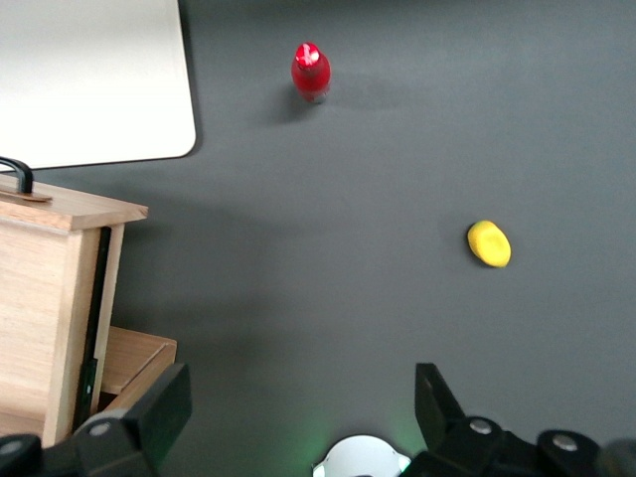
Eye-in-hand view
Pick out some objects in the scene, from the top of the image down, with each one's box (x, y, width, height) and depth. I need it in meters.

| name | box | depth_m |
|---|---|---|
| white board | [0, 0, 196, 169] | 0.609 |
| red bottle | [291, 43, 40, 60] | 0.435 |
| wooden box | [0, 184, 147, 262] | 0.443 |
| yellow oval object | [467, 221, 45, 46] | 0.613 |
| wooden box | [100, 327, 77, 83] | 0.605 |

